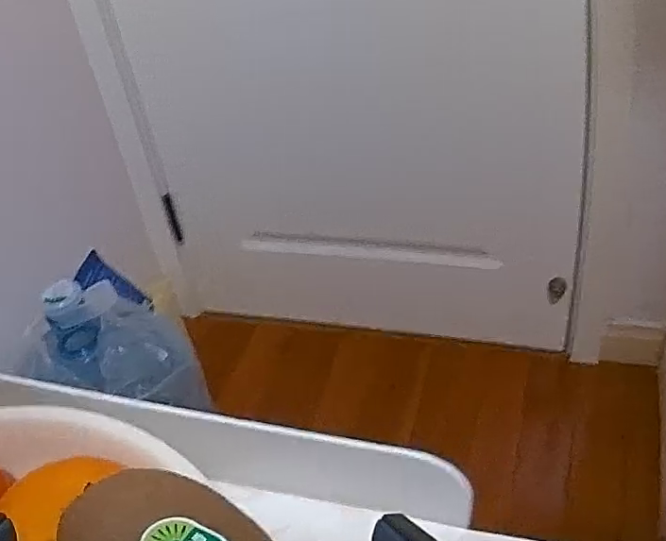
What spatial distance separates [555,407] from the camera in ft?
3.95

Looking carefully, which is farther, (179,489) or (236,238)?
(236,238)

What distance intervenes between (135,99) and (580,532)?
3.423ft

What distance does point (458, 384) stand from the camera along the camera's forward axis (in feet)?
4.17

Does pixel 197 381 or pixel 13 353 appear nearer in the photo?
pixel 197 381

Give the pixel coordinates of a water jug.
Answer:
(105, 346)

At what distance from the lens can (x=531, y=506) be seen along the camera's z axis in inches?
41.68

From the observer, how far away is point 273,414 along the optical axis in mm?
1259

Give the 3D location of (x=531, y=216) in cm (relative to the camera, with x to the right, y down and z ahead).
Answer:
(33.2, -9.4, 113.9)

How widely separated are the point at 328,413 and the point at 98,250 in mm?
510

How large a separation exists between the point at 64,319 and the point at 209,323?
674 millimetres

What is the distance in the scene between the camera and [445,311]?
131.7 cm

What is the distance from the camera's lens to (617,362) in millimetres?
1263

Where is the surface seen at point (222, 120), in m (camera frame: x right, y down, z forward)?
(-0.182, -0.260, 1.181)

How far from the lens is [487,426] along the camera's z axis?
3.909 ft

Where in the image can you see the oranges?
[58,506]

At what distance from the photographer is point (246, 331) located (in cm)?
143.8

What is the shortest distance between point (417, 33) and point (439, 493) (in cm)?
90.0

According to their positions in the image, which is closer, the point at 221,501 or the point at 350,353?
the point at 221,501
